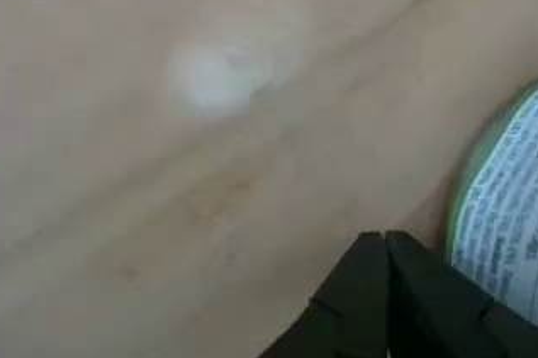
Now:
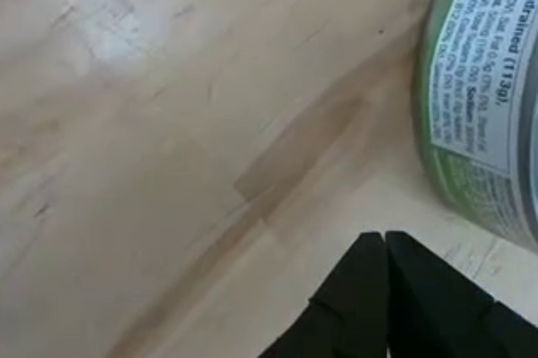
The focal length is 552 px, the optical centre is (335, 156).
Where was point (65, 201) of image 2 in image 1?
[249, 249]
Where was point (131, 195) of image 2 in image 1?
[301, 245]
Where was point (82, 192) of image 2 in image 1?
[263, 242]
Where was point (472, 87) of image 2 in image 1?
moved
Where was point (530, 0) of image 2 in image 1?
moved
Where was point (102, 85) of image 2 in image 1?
[285, 149]
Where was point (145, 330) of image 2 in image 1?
out of view
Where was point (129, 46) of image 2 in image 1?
[308, 115]
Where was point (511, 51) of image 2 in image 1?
moved
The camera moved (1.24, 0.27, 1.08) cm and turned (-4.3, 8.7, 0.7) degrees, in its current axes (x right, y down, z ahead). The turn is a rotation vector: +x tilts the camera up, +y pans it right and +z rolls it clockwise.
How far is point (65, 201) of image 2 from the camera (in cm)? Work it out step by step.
Match in image 1: (249, 249)
Lens distortion: small
Corrected for the turn = (249, 249) rotated by (4.3, -8.7, -0.7) degrees = (163, 211)
Shift in x = 163 - 65 = 98 px
Pixels from centre = 163 - 335 = -172 px
Depth = (focal length * move right - pixels from centre * move ahead) / shift = (552 * 1.24 - (-172) * 1.08) / 98 = (684.48 - (-185.76)) / 98 = 870.24 / 98 = 8.9 cm
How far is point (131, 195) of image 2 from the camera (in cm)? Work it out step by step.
Match in image 1: (301, 245)
Lens distortion: small
Corrected for the turn = (301, 245) rotated by (4.3, -8.7, -0.7) degrees = (217, 205)
Shift in x = 217 - 131 = 86 px
Pixels from centre = 217 - 335 = -118 px
Depth = (focal length * move right - pixels from centre * move ahead) / shift = (552 * 1.24 - (-118) * 1.08) / 86 = (684.48 - (-127.44)) / 86 = 811.92 / 86 = 9.4 cm
